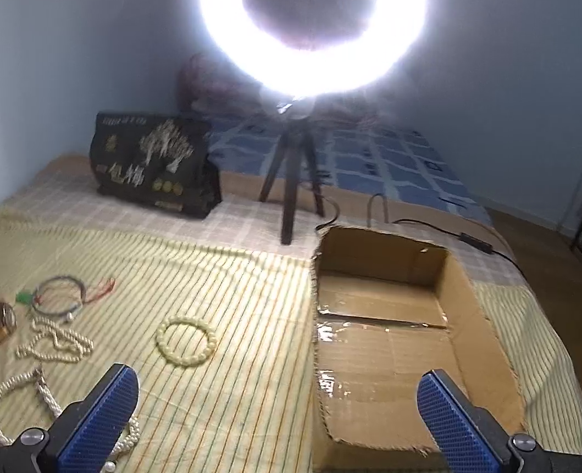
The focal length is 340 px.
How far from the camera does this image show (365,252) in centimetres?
40.3

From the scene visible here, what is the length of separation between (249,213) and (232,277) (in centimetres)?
16.8

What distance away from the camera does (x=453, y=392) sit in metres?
0.084

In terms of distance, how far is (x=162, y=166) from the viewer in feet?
1.579

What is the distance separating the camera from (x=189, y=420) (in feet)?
0.758

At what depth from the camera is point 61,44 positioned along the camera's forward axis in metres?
0.526

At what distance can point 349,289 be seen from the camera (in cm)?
38.7

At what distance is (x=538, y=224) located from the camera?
5.664 feet

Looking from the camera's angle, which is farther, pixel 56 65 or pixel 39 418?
pixel 56 65

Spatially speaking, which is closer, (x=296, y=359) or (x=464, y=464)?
(x=464, y=464)

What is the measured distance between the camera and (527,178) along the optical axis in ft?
5.319

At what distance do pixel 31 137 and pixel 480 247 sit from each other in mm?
904

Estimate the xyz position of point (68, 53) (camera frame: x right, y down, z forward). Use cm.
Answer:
(-48.9, -43.2, 56.2)

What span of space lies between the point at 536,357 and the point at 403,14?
0.459m

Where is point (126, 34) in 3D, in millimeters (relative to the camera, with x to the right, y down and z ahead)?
(-449, -582, 747)

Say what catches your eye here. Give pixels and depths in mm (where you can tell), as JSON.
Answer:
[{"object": "bead bracelet", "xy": [186, 334]}, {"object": "empty cardboard box", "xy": [393, 343], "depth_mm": 326}, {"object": "thick pearl necklace", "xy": [20, 403]}]

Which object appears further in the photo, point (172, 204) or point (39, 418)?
point (172, 204)

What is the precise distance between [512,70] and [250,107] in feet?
4.565
